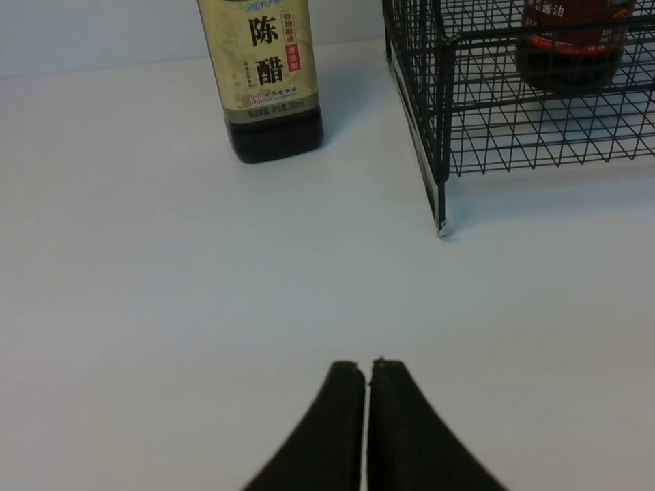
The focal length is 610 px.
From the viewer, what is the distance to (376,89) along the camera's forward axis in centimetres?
50.3

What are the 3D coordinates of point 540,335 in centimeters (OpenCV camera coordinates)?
(10.6, 4.5, 30.2)

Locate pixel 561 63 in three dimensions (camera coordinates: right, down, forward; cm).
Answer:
(14.0, -11.0, 36.8)

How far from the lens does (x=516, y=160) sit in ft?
1.34

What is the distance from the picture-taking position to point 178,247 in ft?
1.25

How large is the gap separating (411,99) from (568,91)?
0.10 metres

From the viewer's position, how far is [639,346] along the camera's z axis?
11.45 inches

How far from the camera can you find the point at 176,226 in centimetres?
39.6

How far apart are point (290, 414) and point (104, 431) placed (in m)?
0.09

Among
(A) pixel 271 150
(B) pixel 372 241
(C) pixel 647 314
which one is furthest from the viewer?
(A) pixel 271 150

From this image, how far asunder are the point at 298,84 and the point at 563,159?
183 mm

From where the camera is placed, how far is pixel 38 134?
49.5 cm

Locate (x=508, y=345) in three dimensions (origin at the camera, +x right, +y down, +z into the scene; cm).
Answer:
(8.9, 4.9, 30.0)

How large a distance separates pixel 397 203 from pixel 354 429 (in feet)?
1.02

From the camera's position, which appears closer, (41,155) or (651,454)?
(651,454)

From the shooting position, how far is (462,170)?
40.4 cm

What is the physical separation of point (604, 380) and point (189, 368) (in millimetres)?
199

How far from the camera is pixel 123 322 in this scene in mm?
338

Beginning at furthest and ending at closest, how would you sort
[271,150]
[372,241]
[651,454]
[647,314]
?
[271,150] → [372,241] → [647,314] → [651,454]

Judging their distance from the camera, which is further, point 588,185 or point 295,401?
point 588,185

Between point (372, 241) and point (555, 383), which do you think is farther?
point (372, 241)

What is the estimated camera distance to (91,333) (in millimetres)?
334

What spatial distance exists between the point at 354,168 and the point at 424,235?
85 millimetres
